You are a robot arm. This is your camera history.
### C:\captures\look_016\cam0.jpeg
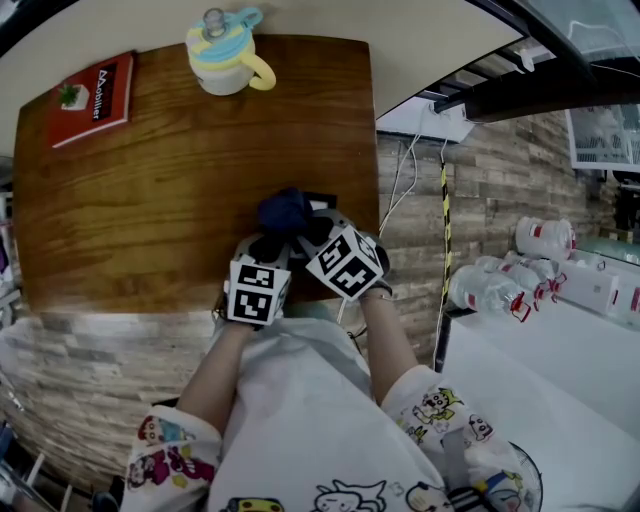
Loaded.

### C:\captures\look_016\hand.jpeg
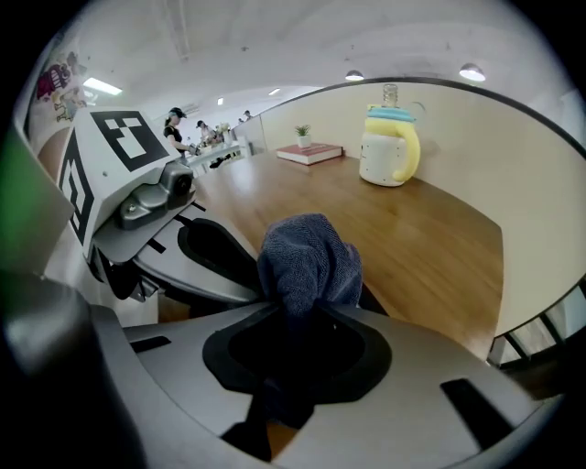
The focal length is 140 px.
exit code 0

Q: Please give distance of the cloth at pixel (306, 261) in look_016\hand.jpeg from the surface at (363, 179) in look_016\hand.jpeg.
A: In the real scene, the cloth at pixel (306, 261) in look_016\hand.jpeg and the surface at (363, 179) in look_016\hand.jpeg are separated by 29.6 cm, point to point.
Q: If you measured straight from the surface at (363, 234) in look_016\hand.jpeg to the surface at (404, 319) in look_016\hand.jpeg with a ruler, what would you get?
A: The distance separating the surface at (363, 234) in look_016\hand.jpeg and the surface at (404, 319) in look_016\hand.jpeg is roughly 11.6 cm.
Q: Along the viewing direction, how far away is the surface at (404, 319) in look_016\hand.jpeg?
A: The surface at (404, 319) in look_016\hand.jpeg lies at roughly 9.8 cm from the camera.
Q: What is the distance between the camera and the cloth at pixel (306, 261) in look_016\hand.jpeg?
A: Relative to the camera, the cloth at pixel (306, 261) in look_016\hand.jpeg sits at a depth of 10.1 cm.
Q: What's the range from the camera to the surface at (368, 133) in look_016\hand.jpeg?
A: Judging by eye, the surface at (368, 133) in look_016\hand.jpeg is 23.6 cm from the camera.
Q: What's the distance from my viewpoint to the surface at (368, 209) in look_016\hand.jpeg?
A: The distance from the camera to the surface at (368, 209) in look_016\hand.jpeg is 22.3 cm.
